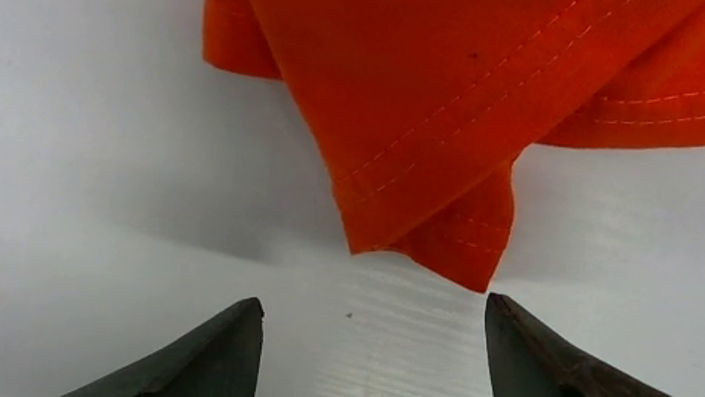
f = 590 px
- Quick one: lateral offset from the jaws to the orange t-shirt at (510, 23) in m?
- right: 0.026 m
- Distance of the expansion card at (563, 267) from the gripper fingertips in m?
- not visible
